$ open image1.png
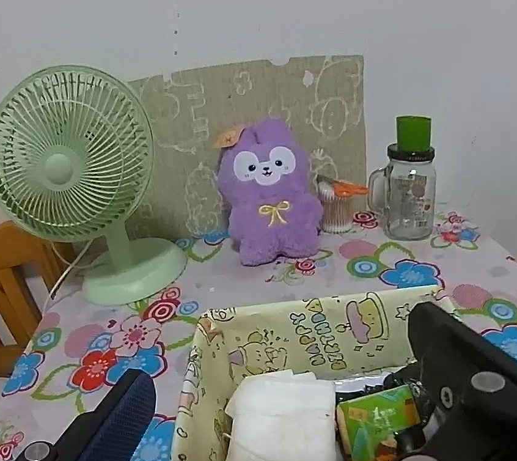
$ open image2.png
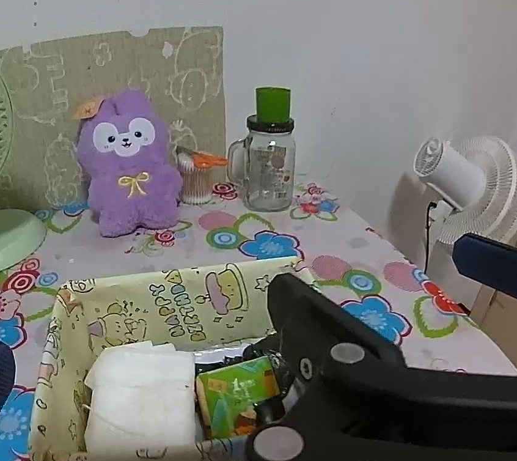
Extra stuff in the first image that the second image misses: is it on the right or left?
Left

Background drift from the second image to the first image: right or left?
Right

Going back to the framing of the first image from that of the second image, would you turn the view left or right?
Left

